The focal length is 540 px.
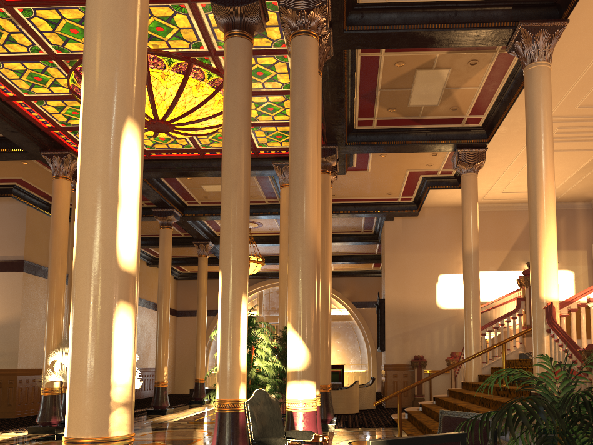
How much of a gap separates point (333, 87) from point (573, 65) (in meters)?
4.10

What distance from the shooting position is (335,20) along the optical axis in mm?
7818

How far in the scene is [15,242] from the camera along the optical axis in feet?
52.2

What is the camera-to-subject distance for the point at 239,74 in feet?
23.3

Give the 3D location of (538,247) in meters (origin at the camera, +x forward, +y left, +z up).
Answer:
(7.04, -3.21, -0.31)

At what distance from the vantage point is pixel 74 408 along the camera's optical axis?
285 centimetres

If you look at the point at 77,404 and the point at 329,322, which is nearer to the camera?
the point at 77,404

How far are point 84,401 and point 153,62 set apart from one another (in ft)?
23.8

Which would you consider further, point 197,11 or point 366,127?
point 366,127

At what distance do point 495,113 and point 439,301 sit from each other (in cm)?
745

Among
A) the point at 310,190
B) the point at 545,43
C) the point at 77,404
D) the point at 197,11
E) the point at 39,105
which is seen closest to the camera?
the point at 77,404

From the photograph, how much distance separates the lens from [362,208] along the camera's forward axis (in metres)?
16.7

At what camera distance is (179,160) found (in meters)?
13.4

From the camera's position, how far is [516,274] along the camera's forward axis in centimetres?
1639

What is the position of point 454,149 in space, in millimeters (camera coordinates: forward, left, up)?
(11846, -3368, 1557)

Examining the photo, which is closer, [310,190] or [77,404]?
[77,404]

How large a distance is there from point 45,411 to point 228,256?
23.1 ft

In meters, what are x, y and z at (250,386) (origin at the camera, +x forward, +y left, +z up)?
(7.12, 0.59, -2.19)

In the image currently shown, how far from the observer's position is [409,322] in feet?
54.3

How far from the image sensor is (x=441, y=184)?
1439 cm

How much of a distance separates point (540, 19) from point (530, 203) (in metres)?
2.54

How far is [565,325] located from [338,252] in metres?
16.8

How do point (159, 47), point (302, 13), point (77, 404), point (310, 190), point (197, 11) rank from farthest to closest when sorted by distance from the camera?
1. point (159, 47)
2. point (197, 11)
3. point (302, 13)
4. point (310, 190)
5. point (77, 404)
